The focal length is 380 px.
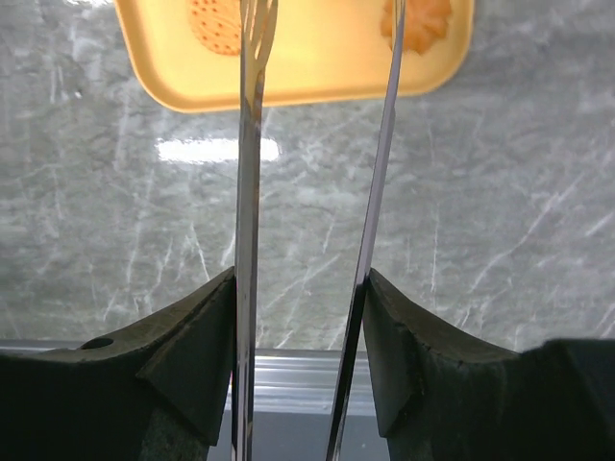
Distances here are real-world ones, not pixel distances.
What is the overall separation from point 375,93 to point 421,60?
3.6 centimetres

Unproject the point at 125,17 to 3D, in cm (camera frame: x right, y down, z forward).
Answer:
(-12.2, -13.6, 24.0)

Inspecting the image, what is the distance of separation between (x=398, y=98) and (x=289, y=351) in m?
0.267

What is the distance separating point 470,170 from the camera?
0.287 metres

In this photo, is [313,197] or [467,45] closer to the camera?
[467,45]

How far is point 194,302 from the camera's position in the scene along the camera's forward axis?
0.104 m

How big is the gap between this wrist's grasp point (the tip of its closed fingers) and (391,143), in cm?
16.7

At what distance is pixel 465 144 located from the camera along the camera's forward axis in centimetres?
27.8

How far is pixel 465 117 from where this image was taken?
10.60 inches

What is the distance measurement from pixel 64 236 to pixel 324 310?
24.8cm

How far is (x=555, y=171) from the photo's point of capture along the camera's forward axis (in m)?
0.284

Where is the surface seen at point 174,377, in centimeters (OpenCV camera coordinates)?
(-2.9, 3.1, 7.7)

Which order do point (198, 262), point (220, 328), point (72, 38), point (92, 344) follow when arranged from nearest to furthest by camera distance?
1. point (92, 344)
2. point (220, 328)
3. point (72, 38)
4. point (198, 262)

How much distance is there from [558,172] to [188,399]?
30.3cm

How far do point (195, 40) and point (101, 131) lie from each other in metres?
0.106

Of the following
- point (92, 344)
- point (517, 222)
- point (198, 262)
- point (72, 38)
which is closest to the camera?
point (92, 344)

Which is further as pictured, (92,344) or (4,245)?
(4,245)

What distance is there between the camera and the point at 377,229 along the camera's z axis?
316 millimetres

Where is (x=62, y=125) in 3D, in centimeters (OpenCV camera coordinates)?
(-19.5, -8.0, 28.9)

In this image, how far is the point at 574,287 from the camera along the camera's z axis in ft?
1.094

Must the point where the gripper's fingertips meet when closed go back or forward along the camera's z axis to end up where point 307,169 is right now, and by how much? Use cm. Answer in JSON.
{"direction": "forward", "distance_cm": 14.6}

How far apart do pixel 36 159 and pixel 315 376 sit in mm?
330

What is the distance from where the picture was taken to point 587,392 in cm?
3.1

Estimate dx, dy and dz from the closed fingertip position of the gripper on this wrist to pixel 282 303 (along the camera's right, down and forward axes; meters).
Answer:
(-0.026, 0.053, 0.212)

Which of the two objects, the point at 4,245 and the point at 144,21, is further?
the point at 4,245

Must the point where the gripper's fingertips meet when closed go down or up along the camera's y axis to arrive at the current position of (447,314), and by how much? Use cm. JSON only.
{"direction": "down", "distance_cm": 6.3}

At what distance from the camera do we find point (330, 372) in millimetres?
401
